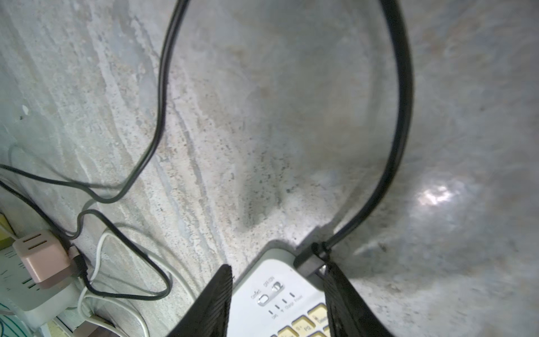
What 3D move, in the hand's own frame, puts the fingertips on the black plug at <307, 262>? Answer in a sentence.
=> I'd say 1.6 cm right, 0.8 cm up and 0.0 cm forward.
